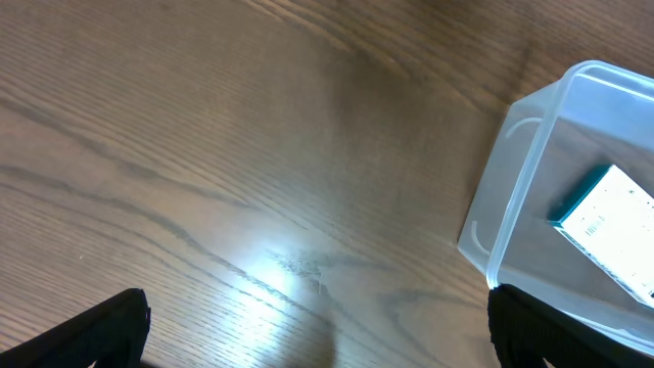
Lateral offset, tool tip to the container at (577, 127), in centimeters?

24.9 cm right.

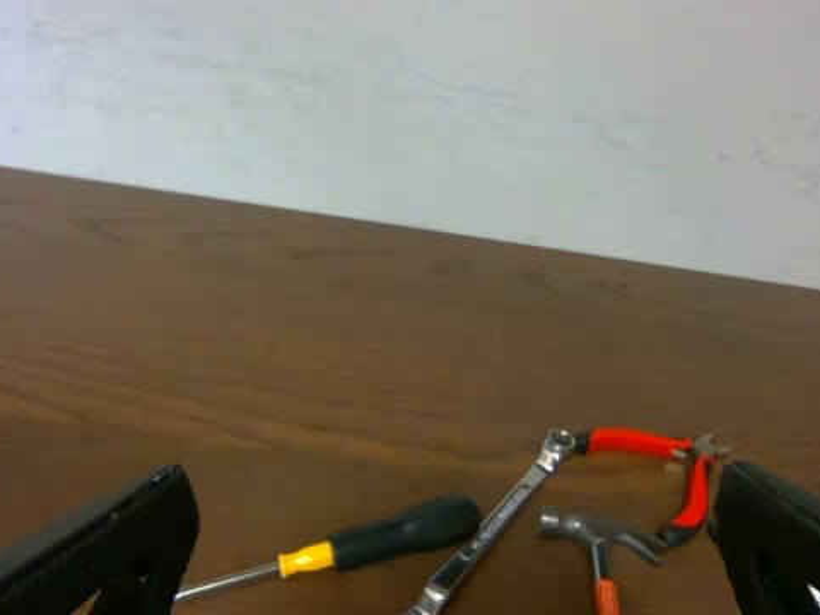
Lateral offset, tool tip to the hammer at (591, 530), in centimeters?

7.6 cm right.

